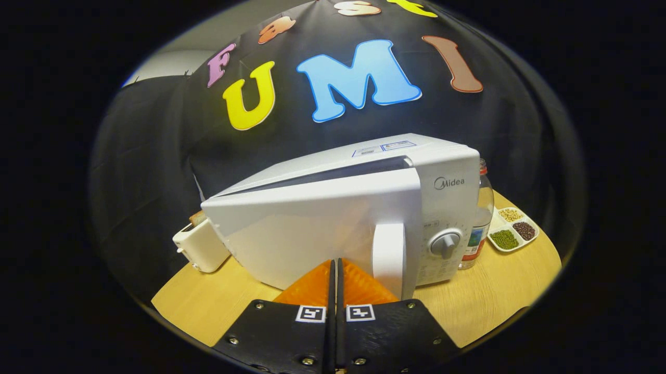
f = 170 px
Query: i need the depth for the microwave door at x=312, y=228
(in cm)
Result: 13.5cm
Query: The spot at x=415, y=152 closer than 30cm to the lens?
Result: yes
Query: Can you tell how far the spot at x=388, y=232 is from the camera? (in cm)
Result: 10.7cm
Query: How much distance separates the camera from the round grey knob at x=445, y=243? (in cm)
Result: 14.3cm
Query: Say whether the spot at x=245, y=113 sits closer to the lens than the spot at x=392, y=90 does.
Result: no
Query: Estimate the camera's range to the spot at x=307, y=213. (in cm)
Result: 12.8cm
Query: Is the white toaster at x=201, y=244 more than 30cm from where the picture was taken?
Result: yes
